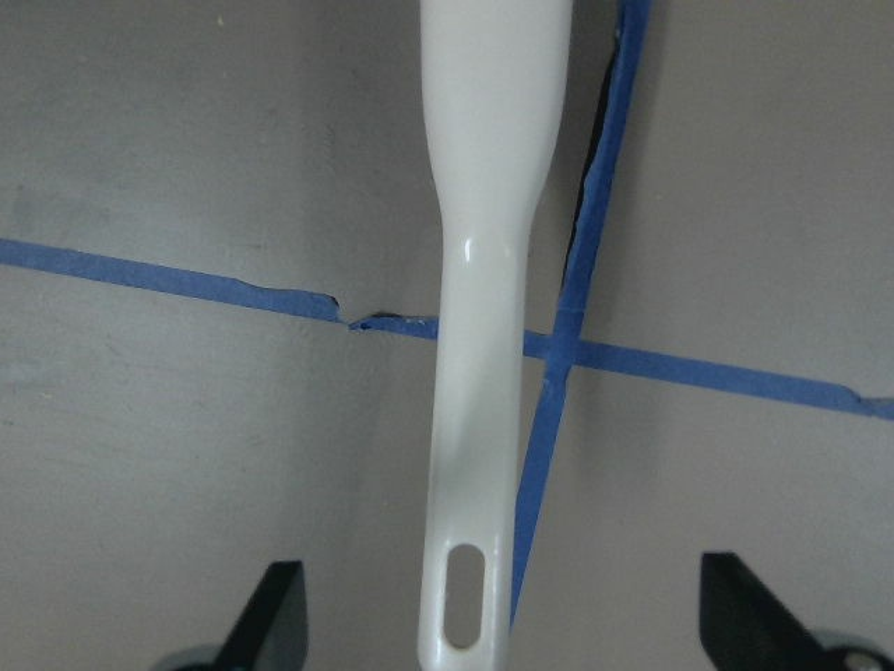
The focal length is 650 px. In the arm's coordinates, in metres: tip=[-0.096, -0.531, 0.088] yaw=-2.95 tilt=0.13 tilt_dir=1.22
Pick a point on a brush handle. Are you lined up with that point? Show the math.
Brush handle: pixel (495, 55)
Where the gripper would land: (498, 552)
Offset right in the image ≈ 0.001 m
Offset up in the image ≈ 0.126 m
Image right, in the arm's axes = (cos(yaw), sin(yaw)) = (cos(-2.95), sin(-2.95)) = (-0.982, -0.190)
Image up, in the arm's axes = (-sin(yaw), cos(yaw)) = (0.190, -0.982)
Move = offset right * image right + offset up * image up = 0.001 * (-0.982, -0.190) + 0.126 * (0.190, -0.982) = (0.023, -0.124) m
Target = tip + move = (-0.096, -0.531) + (0.023, -0.124) = (-0.073, -0.655) m
Length of the move = sqrt(0.023^2 + (-0.124)^2) = 0.126 m
Lined up (within 0.02 m)? 0.126 >= 0.02, so no
